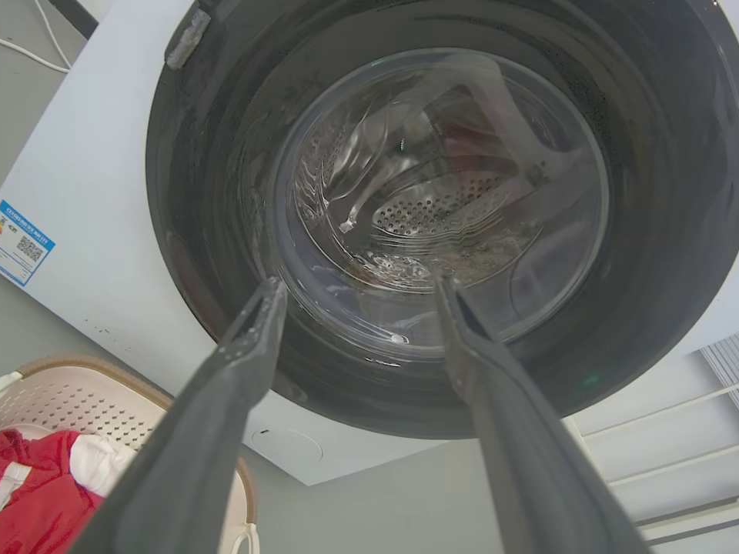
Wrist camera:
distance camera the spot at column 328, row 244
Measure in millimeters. about 420 millimeters
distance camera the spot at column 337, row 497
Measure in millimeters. about 748 millimeters
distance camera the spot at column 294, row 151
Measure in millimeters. about 339 millimeters
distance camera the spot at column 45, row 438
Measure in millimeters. about 415 millimeters
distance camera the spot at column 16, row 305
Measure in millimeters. about 482 millimeters
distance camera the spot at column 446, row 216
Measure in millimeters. about 398 millimeters
